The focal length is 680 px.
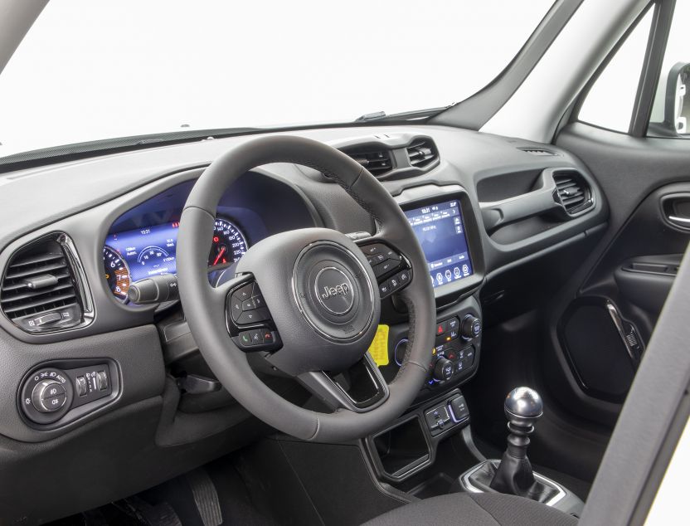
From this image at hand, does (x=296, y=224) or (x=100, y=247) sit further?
(x=296, y=224)

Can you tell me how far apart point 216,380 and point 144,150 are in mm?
622

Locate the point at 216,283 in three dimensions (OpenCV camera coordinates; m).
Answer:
(-0.25, 0.04, 1.30)

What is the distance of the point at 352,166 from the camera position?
4.33 ft

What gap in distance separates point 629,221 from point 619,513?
6.61 feet

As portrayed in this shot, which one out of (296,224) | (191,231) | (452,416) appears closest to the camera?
(191,231)

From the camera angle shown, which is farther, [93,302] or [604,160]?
[604,160]

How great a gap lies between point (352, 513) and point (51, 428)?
0.90 meters

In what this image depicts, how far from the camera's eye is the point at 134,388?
1.32 m

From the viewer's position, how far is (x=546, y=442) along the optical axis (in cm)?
236

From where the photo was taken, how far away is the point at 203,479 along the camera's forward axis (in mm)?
2082

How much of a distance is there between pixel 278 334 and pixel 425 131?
4.44ft

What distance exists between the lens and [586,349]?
2.38 meters

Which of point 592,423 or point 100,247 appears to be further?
point 592,423

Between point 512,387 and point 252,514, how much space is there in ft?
3.31

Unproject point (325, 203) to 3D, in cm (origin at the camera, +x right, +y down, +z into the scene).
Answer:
(-5, -14, 159)

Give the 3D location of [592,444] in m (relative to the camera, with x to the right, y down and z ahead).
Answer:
(0.84, 0.61, 2.28)

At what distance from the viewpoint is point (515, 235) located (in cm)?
212

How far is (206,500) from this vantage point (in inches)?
80.6

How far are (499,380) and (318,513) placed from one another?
2.81 ft

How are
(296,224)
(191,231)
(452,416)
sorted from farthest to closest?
(452,416), (296,224), (191,231)

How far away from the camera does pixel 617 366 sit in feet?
7.53

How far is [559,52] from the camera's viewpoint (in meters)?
2.29
